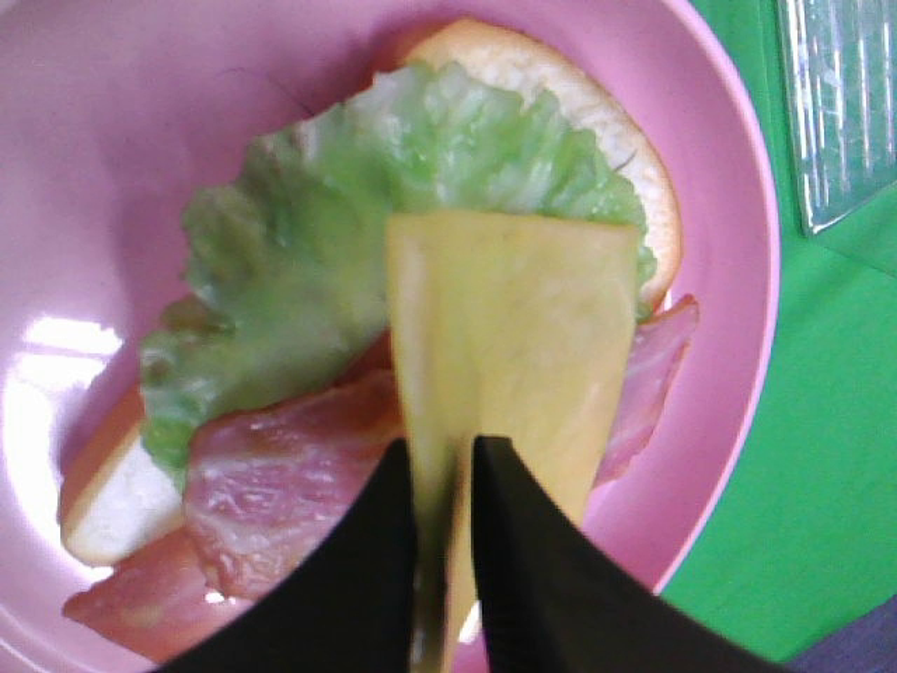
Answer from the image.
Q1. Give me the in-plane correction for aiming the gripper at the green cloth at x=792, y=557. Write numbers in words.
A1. Right fifteen centimetres, then down thirteen centimetres

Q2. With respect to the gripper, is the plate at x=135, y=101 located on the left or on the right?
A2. Left

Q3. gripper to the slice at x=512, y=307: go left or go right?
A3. Right

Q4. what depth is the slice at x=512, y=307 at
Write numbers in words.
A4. Thirteen centimetres

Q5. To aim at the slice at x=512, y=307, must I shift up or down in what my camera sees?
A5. Up

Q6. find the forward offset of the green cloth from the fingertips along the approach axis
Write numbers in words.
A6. Thirteen centimetres

